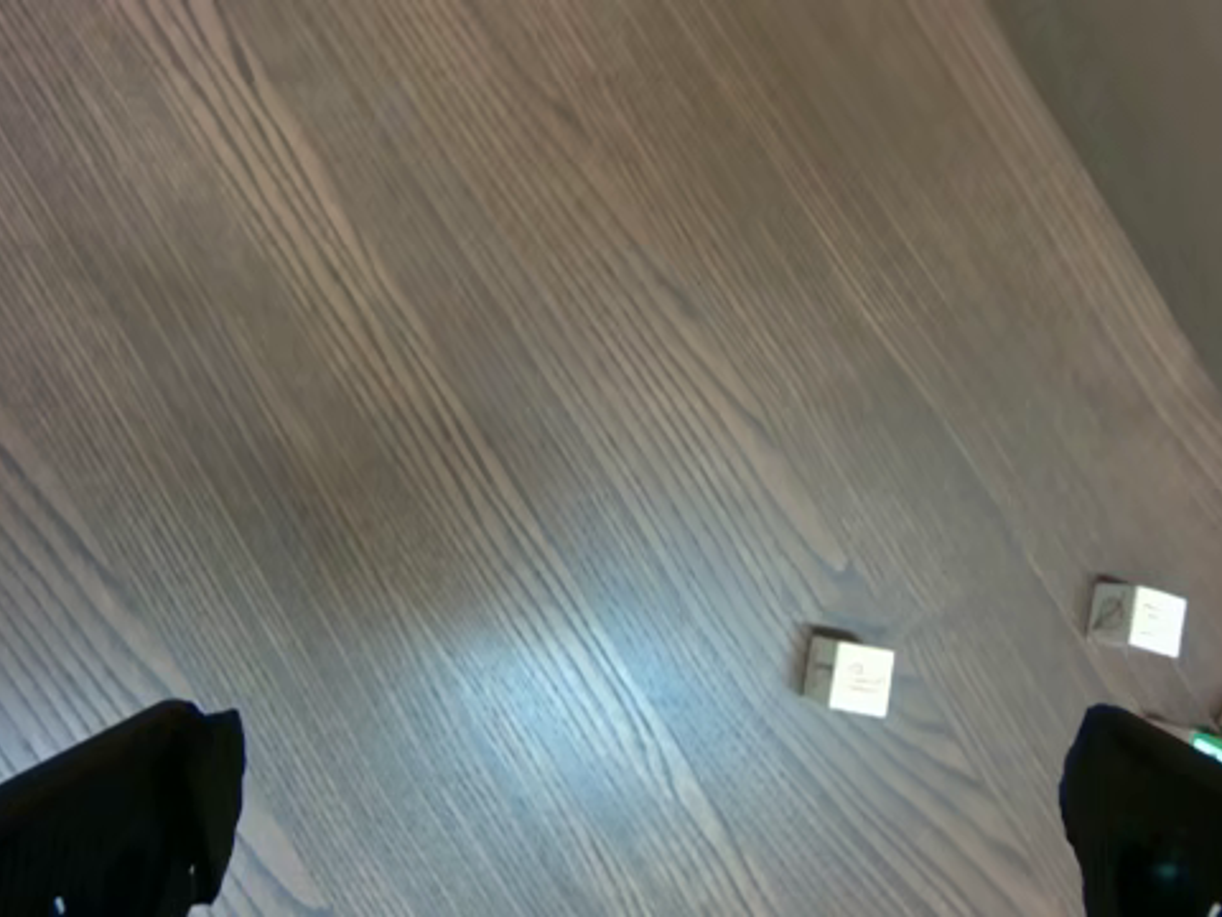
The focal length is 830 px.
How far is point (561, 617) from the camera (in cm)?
38.8
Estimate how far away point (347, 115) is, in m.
0.392
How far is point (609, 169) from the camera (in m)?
0.418
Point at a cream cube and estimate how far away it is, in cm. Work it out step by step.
Position in the image: (1136, 620)
Opposite edges: (1132, 646), (1144, 586)
Apparent size = √((1144 - 1132)² + (646 - 586)²) = 61 px
Physical size ≈ 3.1 cm
Distance from the camera = focal length · physical size / apparent size = 830 · 3.1 / 61 = 42.2 cm
